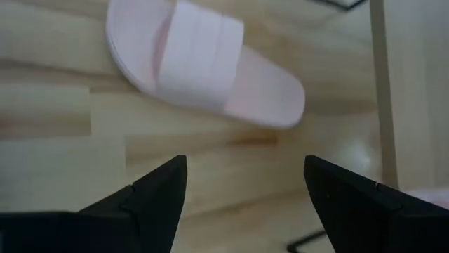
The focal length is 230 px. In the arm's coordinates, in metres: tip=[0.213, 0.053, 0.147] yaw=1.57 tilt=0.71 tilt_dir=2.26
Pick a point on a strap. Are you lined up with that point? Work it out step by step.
Strap: pixel (205, 37)
Spot straight below the gripper: (154, 156)
Error right in the picture ≈ 0.028 m
Error up in the picture ≈ 0.113 m
Picture right, in the arm's axes = (cos(yaw), sin(yaw)) = (cos(1.57), sin(1.57)) = (0.001, 1.000)
Picture up, in the arm's axes = (-sin(yaw), cos(yaw)) = (-1.000, 0.001)
Move = error right × picture right + error up × picture up = 0.028 × (0.001, 1.000) + 0.113 × (-1.000, 0.001) = (-0.113, 0.028) m
New position = tip + move = (0.213, 0.053) + (-0.113, 0.028) = (0.100, 0.081) m
Length of the move = √((-0.113)² + 0.028²) = 0.116 m
Lined up (within 0.02 m)? 0.116 ≥ 0.02, so no
